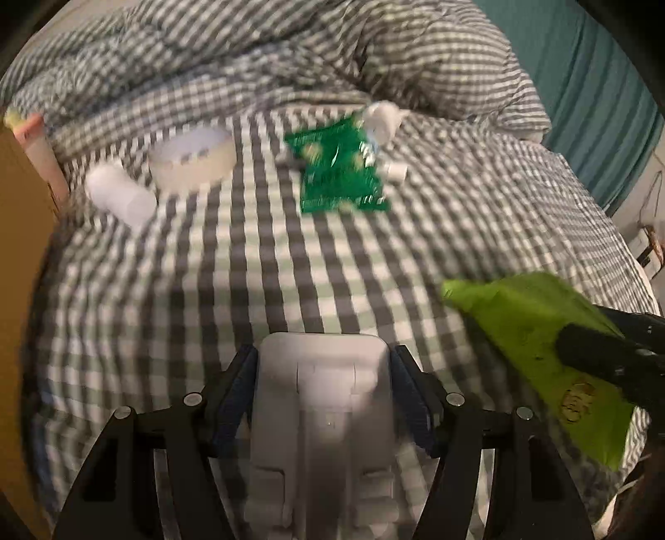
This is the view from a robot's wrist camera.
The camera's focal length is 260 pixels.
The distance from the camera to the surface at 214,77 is 9 inches.
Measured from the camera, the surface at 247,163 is 8 inches away.
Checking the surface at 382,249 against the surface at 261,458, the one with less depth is the surface at 261,458.
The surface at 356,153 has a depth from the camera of 7 inches.
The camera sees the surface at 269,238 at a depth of 6 inches.
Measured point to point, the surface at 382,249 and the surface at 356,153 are 3 inches apart.
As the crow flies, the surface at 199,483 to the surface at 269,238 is 5 inches.
